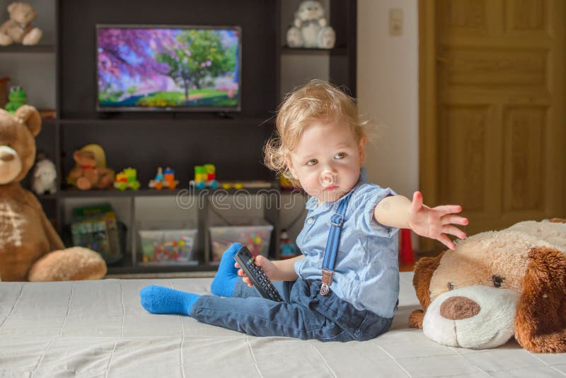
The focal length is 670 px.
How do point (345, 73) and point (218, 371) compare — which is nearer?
point (218, 371)

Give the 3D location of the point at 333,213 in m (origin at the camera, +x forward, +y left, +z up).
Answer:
(1.46, -0.11, -0.05)

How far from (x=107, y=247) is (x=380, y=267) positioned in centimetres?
209

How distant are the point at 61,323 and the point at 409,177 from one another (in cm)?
258

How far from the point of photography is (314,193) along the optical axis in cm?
149

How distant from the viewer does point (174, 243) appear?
10.6 ft

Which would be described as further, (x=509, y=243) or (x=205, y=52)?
(x=205, y=52)

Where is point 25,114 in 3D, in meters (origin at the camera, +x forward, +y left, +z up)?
(2.79, 1.07, 0.31)

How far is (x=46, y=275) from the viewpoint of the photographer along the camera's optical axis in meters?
2.54

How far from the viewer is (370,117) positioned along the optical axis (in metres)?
3.60

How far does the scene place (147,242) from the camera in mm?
3199

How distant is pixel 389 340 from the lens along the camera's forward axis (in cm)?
131

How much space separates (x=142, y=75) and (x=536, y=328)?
2.49 metres

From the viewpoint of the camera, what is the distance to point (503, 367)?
1136 mm

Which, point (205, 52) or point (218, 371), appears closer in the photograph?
point (218, 371)

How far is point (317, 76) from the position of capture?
354 cm

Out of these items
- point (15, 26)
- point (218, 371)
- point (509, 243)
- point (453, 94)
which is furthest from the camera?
point (453, 94)

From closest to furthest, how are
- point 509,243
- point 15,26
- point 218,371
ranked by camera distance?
point 218,371
point 509,243
point 15,26

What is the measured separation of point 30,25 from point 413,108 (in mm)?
2000

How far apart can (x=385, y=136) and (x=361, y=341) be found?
2414mm

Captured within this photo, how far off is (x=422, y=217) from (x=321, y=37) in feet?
7.42

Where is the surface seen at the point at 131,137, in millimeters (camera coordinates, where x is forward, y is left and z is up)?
(3451, 779, 263)

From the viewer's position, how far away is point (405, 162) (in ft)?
12.1
